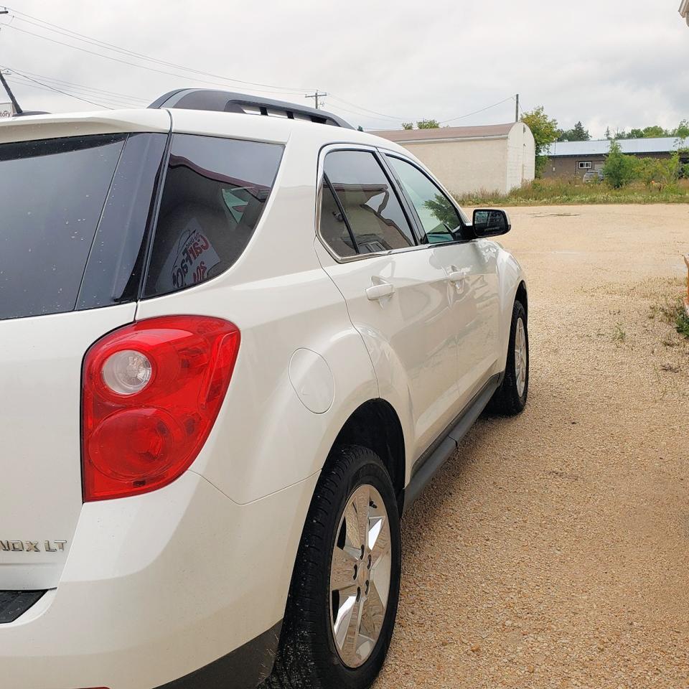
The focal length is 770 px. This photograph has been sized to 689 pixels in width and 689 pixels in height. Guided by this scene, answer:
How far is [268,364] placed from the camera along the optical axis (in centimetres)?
185

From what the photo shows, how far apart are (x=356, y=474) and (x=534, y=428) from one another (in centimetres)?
309

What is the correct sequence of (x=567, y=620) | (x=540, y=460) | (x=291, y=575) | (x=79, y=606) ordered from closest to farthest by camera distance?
1. (x=79, y=606)
2. (x=291, y=575)
3. (x=567, y=620)
4. (x=540, y=460)

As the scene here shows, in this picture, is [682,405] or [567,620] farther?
[682,405]

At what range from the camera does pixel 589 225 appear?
22.0 m

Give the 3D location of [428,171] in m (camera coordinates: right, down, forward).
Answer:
(0.45, -0.92, 4.08)

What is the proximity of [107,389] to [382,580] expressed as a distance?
129 cm

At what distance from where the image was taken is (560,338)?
776cm

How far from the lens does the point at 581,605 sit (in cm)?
293

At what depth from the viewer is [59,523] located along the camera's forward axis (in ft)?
5.24

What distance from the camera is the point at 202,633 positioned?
1651 millimetres

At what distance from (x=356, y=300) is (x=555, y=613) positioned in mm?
1443

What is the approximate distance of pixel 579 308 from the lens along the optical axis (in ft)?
30.8

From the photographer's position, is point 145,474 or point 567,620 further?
point 567,620

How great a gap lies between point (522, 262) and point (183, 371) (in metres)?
13.3

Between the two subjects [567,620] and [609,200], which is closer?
[567,620]

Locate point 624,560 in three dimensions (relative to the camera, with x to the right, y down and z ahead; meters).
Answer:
(1.20, 0.92, 3.28)

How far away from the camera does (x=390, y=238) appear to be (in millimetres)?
3033

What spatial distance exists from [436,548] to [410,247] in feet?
4.43

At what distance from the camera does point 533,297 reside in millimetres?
10391

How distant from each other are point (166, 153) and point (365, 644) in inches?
61.6

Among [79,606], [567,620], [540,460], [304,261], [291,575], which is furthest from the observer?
[540,460]

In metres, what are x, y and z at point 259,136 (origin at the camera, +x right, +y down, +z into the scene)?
(-0.25, -0.62, 2.29)
